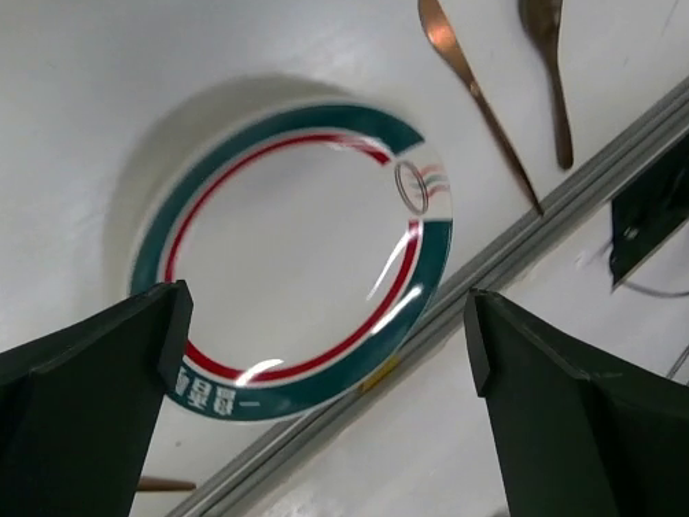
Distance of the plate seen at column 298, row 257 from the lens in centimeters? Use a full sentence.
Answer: Seen from the camera, the plate seen at column 298, row 257 lies at a depth of 31.3 centimeters.
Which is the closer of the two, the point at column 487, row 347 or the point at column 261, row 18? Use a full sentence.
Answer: Measured from the camera, the closer of the point at column 487, row 347 and the point at column 261, row 18 is the point at column 487, row 347.
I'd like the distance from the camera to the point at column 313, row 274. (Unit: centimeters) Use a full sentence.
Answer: From the viewpoint of this photo, the point at column 313, row 274 is 32.6 centimeters away.
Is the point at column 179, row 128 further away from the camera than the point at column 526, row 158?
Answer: No.
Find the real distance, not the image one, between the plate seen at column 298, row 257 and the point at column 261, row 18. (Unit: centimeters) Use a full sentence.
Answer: The segment joining the plate seen at column 298, row 257 and the point at column 261, row 18 has a length of 13.1 centimeters.
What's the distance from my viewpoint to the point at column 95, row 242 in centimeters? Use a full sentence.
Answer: The camera is separated from the point at column 95, row 242 by 24.7 centimeters.
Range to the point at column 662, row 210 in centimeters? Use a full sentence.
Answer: The picture puts the point at column 662, row 210 at a depth of 50.9 centimeters.
